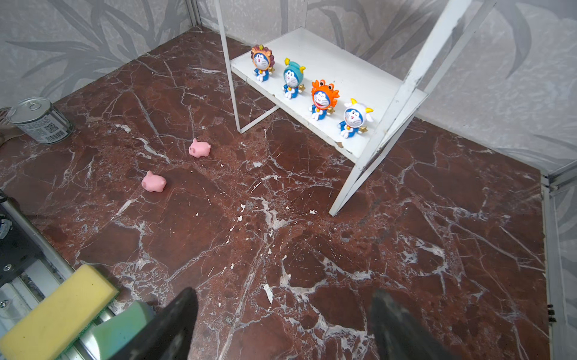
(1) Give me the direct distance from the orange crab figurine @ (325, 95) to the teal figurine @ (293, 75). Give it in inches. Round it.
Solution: Close to 2 inches.
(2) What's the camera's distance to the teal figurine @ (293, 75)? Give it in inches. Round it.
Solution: About 12 inches from the camera.
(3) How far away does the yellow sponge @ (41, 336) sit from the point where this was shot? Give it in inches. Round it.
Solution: 11 inches, roughly.
